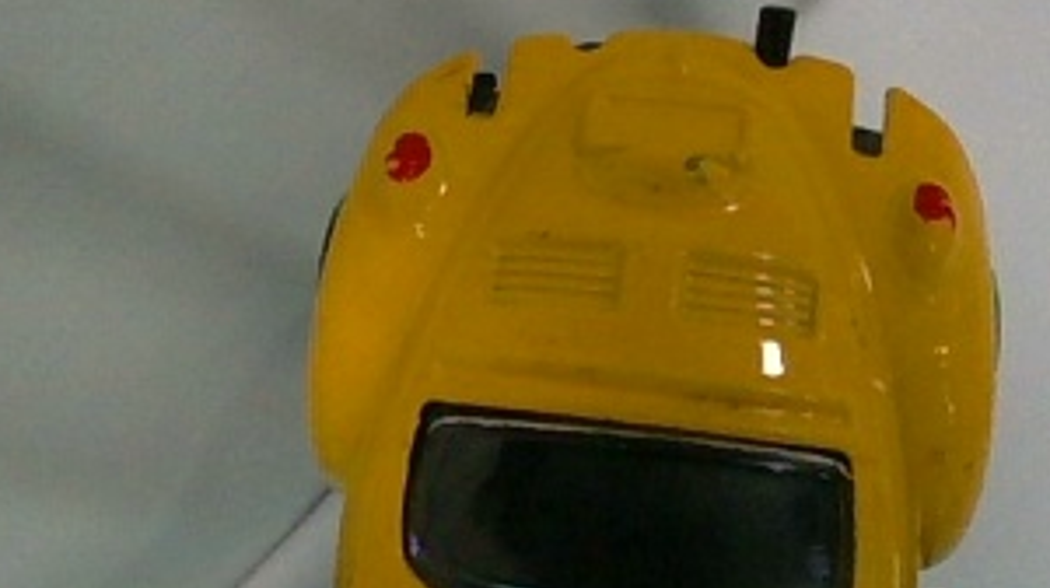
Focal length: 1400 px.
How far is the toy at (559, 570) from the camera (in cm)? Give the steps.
Physical span: about 3.5 cm
Endpoints: (337, 570), (915, 570)
Span in the image = 915 - 337 = 578 px
Depth = focal length * physical span / span in the image = 1400 * 3.5 / 578 = 8.5 cm
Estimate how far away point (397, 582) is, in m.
0.085
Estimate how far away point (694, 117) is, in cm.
9.0
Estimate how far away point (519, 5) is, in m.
0.288
